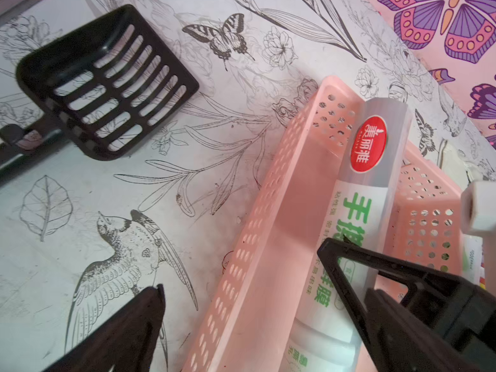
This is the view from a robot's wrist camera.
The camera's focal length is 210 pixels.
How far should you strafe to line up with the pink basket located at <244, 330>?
left 0.8 inches
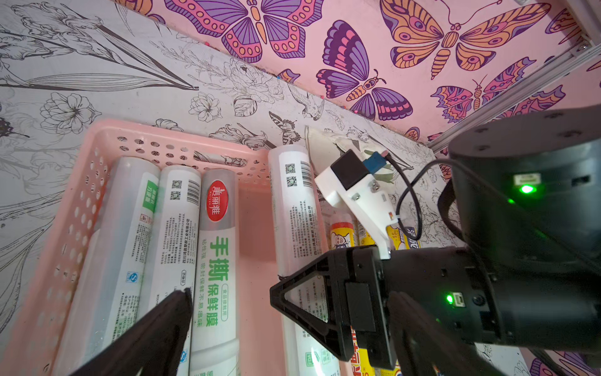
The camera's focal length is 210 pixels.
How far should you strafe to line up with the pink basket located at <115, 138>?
left 7.1 inches
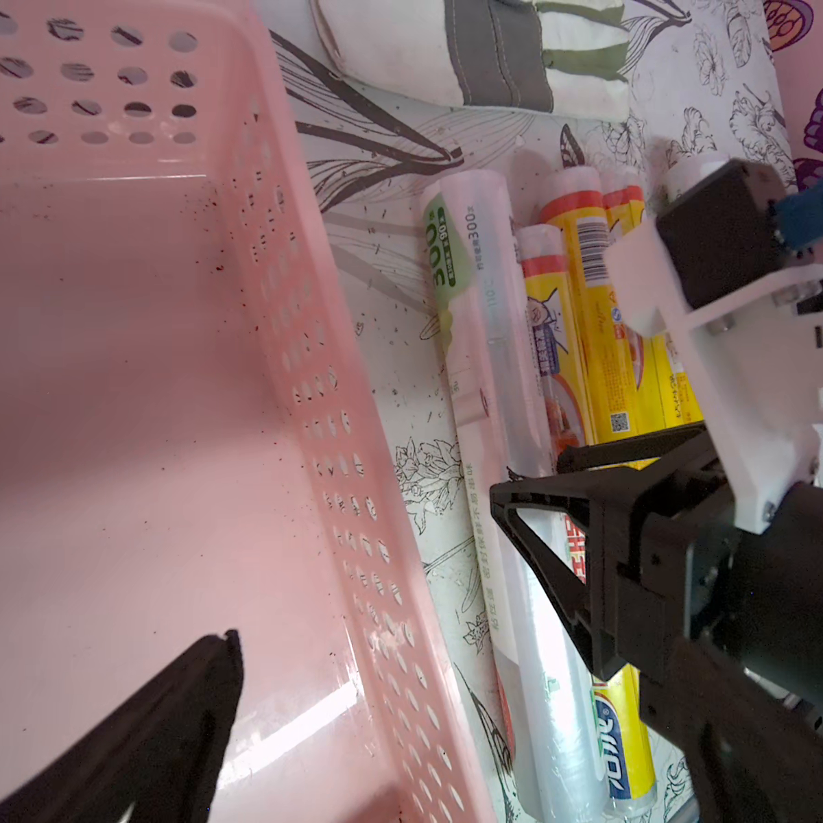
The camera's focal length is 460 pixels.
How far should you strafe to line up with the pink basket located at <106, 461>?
left 5.2 inches
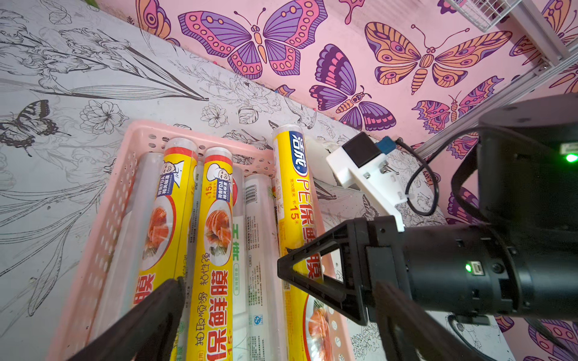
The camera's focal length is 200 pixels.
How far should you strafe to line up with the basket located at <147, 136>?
left 6.3 inches
